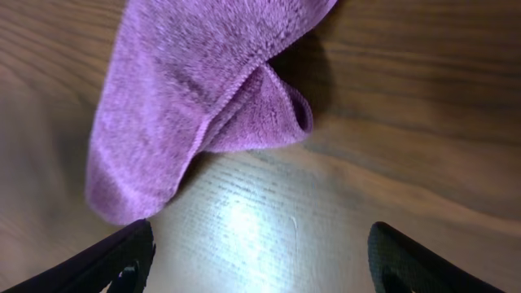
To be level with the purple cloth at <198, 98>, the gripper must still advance 6.8 centimetres.
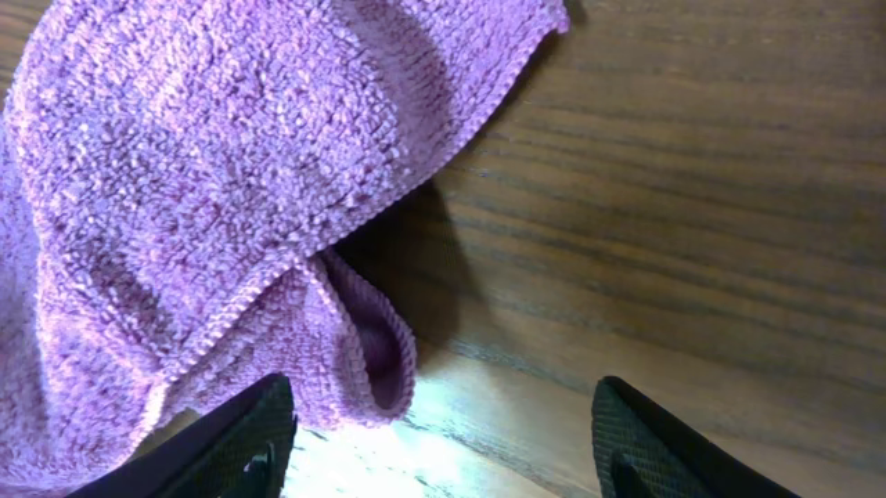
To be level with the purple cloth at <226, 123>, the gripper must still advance 3.6 centimetres.
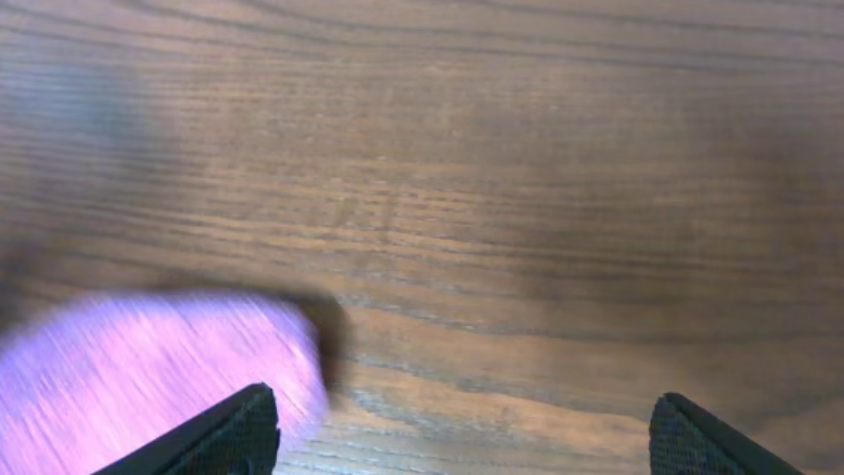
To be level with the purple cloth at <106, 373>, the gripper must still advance 11.1 centimetres.
